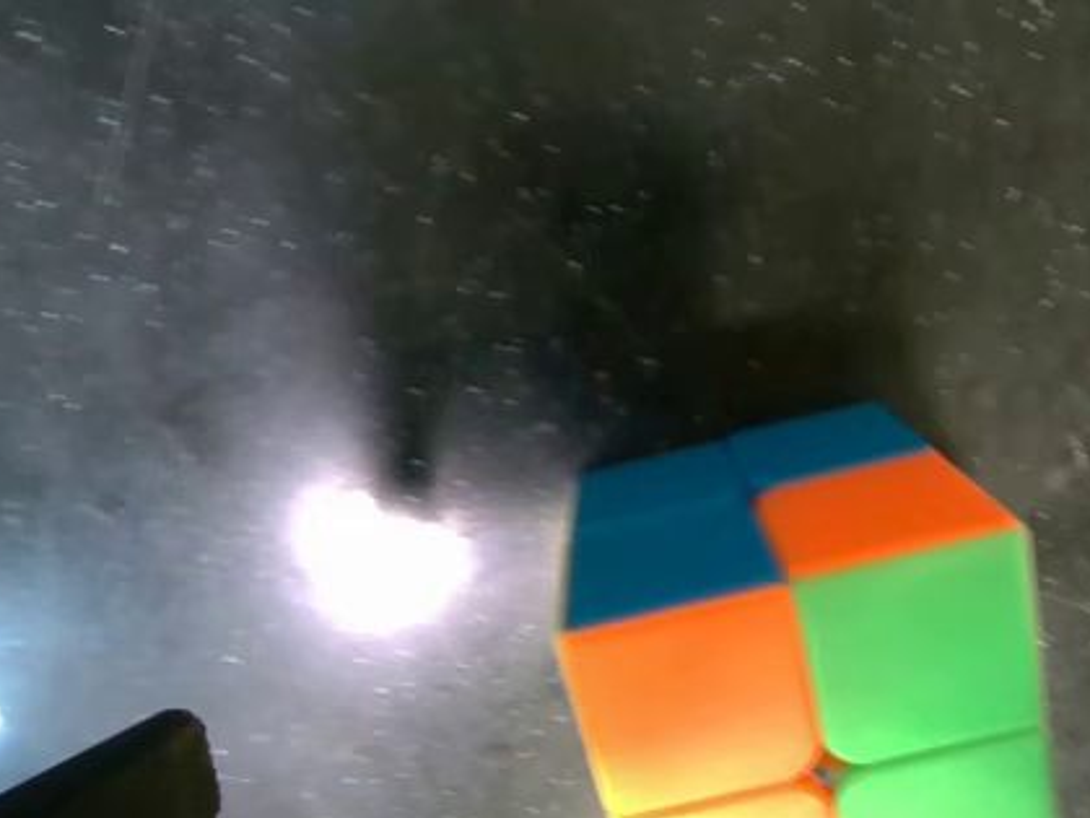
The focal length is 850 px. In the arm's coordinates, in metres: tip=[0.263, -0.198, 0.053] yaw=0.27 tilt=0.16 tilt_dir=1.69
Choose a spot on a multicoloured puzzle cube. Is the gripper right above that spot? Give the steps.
Multicoloured puzzle cube: at (803, 679)
Where the gripper would land: (621, 777)
Offset right in the picture ≈ 0.020 m
Offset up in the picture ≈ 0.015 m
Picture right, in the arm's axes = (cos(yaw), sin(yaw)) = (cos(0.27), sin(0.27)) = (0.964, 0.267)
Picture up, in the arm's axes = (-sin(yaw), cos(yaw)) = (-0.267, 0.964)
Move = offset right × picture right + offset up × picture up = 0.020 × (0.964, 0.267) + 0.015 × (-0.267, 0.964) = (0.015, 0.020) m
Goal = tip + move = (0.263, -0.198) + (0.015, 0.020) = (0.278, -0.178) m
Length of the move = √(0.015² + 0.020²) = 0.025 m
Lined up (within 0.02 m)? 0.025 ≥ 0.02, so no
